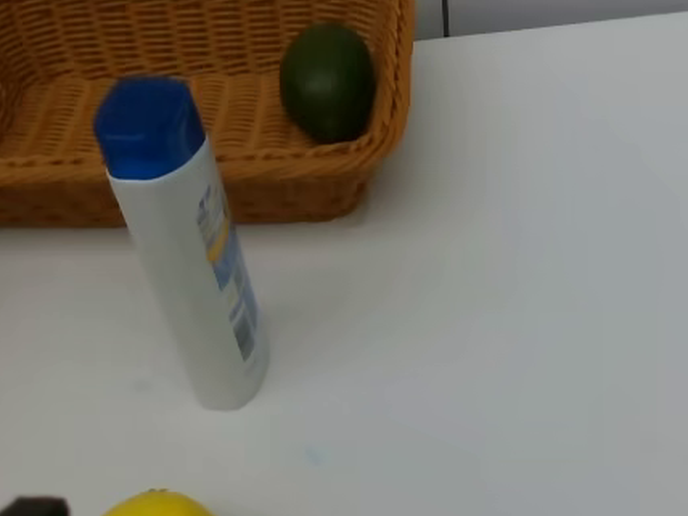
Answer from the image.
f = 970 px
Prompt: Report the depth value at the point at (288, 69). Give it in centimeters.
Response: 57.9 cm

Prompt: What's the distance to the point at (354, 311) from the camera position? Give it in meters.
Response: 0.507 m

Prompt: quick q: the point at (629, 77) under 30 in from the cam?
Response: yes

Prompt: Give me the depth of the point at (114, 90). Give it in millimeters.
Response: 381 mm

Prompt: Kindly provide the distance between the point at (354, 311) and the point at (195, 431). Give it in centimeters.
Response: 10.3 cm

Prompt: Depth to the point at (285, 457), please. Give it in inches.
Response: 17.7 in

